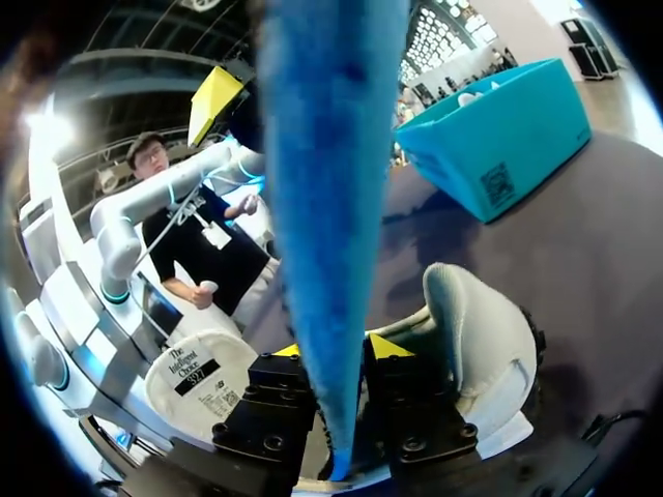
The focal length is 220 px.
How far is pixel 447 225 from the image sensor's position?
30.2cm

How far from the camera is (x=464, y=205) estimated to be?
0.942 feet

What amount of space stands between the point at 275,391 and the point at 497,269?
21.7 centimetres

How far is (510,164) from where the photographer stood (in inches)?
7.51

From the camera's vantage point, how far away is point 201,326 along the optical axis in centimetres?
222.1

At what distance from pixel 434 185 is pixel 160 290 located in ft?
9.782

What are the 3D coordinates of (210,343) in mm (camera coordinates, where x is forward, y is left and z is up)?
(105, 81, -53)

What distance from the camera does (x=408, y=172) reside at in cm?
64.3

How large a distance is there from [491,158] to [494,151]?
1.0 cm

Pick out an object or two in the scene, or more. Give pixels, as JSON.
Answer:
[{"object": "blue underside", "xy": [332, 154]}]

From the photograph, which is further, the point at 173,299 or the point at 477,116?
the point at 173,299

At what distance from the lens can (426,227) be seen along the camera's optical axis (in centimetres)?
34.1

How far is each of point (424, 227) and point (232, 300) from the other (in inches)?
34.04

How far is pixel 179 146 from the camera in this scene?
4478 millimetres

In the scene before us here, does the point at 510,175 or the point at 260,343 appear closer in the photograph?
the point at 510,175

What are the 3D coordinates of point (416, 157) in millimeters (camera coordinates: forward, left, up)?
(400, -146, 199)

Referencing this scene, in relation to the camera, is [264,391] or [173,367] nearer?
[264,391]

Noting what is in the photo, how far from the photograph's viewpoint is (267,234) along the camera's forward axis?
366.2 cm
